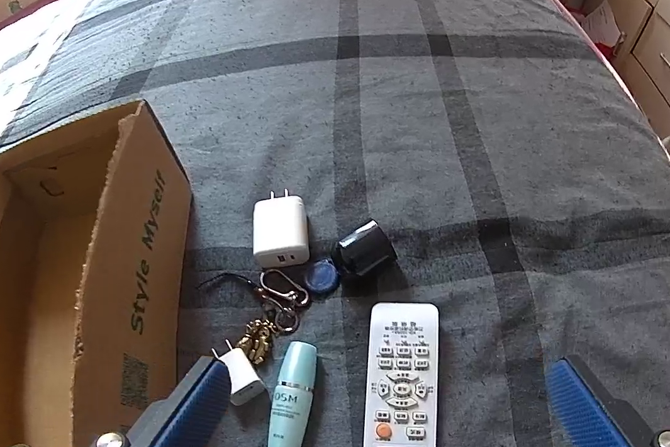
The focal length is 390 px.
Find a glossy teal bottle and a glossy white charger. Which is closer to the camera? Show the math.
Glossy teal bottle: pixel (292, 403), depth ≈ 23.1 cm
Glossy white charger: pixel (279, 232), depth ≈ 29.1 cm
Compare the depths: 23.1 < 29.1
Answer: glossy teal bottle
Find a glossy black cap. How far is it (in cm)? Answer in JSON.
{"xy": [364, 245], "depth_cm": 27.5}
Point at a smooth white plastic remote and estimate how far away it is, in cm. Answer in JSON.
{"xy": [401, 399], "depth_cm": 24.0}
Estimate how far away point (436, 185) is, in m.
0.336
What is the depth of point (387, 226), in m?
0.313
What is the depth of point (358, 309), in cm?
28.2
